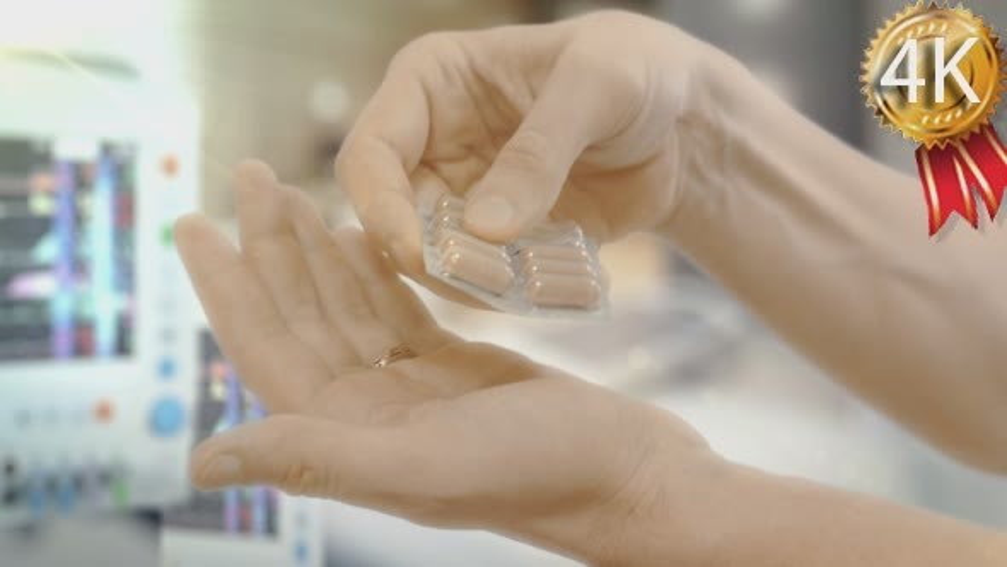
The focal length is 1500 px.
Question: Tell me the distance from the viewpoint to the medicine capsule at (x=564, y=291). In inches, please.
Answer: 18.6 inches from the camera.

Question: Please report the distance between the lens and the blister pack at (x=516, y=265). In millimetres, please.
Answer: About 475 millimetres from the camera.

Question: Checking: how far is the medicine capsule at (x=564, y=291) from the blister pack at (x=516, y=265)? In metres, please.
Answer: Approximately 0.017 metres.

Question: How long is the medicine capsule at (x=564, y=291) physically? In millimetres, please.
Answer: 23 millimetres or so.

